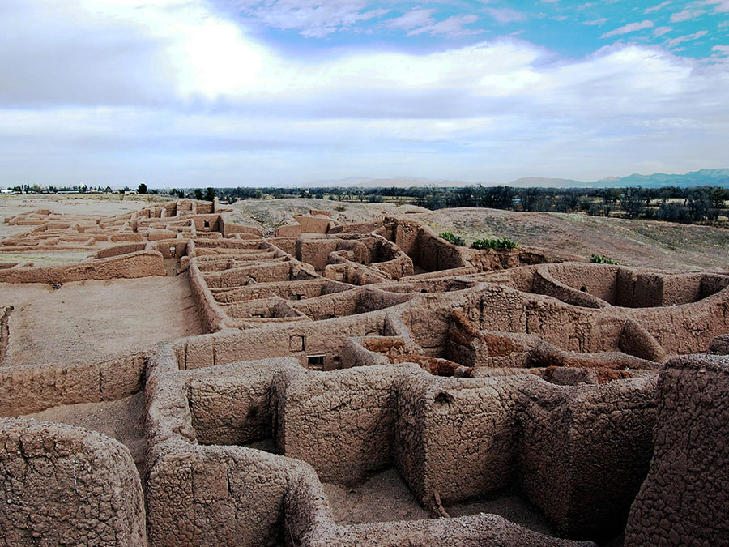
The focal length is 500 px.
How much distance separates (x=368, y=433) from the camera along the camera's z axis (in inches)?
230

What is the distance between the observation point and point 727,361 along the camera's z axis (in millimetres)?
3658

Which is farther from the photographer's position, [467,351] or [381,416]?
[467,351]

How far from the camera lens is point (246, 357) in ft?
25.1

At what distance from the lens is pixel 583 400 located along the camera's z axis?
4844 mm

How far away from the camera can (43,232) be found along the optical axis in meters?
21.7

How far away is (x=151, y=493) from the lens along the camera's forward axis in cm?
430

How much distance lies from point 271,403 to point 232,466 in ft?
5.04

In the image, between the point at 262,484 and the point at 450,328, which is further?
the point at 450,328

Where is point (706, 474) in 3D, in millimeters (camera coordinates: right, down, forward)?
(2482, 1457, 3596)

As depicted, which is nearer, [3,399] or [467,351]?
[3,399]

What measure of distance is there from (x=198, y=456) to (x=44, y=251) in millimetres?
15994

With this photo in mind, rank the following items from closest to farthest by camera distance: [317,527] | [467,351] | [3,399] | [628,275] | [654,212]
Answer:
[317,527] → [3,399] → [467,351] → [628,275] → [654,212]

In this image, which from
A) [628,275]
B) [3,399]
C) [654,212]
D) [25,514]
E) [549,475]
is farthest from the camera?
[654,212]

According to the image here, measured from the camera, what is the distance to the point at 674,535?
3746mm

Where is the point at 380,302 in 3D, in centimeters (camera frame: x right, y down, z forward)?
(32, 59, 1005)

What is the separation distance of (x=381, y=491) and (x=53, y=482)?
3.51 metres

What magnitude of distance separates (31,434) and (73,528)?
0.74 meters

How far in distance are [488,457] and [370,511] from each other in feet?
4.68

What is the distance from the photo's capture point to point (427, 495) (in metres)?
5.37

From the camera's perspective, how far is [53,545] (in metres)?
3.41

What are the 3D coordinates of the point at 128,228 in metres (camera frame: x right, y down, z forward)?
(-10.51, -2.02, 22.06)

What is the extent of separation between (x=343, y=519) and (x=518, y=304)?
225 inches
